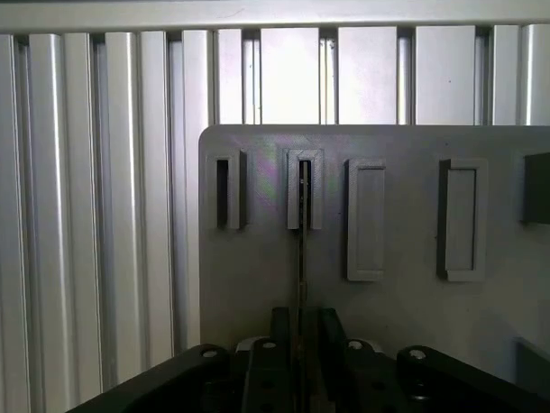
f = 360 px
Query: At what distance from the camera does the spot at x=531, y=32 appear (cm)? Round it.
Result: About 18 centimetres from the camera.
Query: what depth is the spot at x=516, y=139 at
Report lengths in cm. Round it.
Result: Roughly 17 centimetres.
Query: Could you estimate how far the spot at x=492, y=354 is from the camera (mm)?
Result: Depth: 177 millimetres.
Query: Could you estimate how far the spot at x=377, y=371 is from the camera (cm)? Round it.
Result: The camera is 9 centimetres from the spot at x=377, y=371.
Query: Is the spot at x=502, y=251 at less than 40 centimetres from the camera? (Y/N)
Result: Y
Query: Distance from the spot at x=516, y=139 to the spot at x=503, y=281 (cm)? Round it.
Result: Roughly 7 centimetres.
